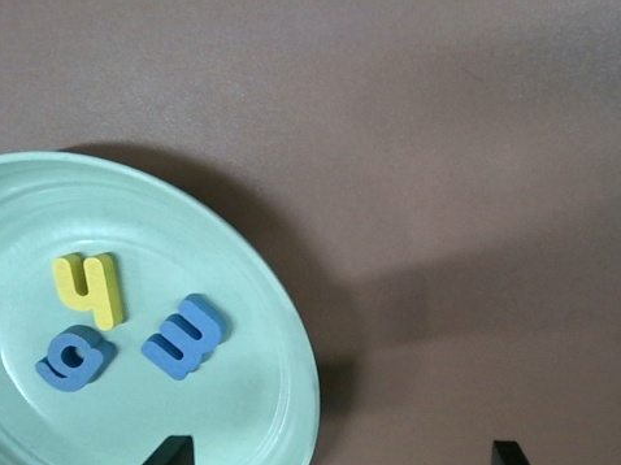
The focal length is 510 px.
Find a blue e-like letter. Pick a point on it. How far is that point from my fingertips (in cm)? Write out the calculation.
Where the fingertips would meet: at (344, 464), depth ≈ 16.4 cm
Blue e-like letter: at (185, 337), depth ≈ 22.2 cm
Forward = object depth − fingertip depth = 22.2 − 16.4 = 5.8 cm
Right of the fingertips ≈ -7.4 cm
Down from the fingertips ≈ -3.5 cm
Distance = √(forward² + right² + down²) = √(5.8² + (-7.4)² + (-3.5)²) = 10.0 cm
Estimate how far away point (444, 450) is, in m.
0.249
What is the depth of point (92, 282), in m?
0.215
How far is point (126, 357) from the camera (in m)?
0.236
